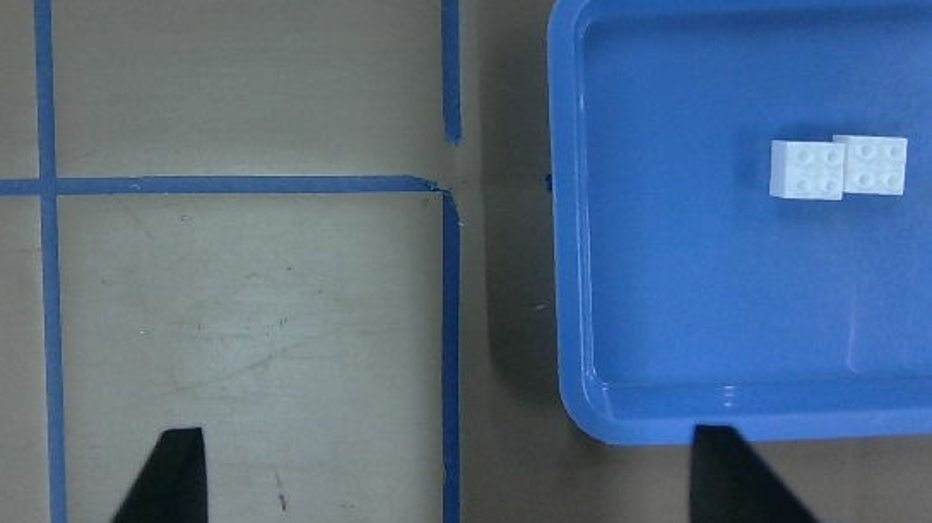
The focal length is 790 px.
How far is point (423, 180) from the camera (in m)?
0.470
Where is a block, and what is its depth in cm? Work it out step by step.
Pixel: (806, 168)
Endpoints: (806, 199), (809, 142)
Size in pixels = √((809 - 806)² + (199 - 142)²) = 57 px
Physical size ≈ 3.1 cm
Depth = focal length × physical size / size in pixels = 790 × 3.1 / 57 = 43.0 cm
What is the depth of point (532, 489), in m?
0.479
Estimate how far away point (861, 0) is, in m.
0.451
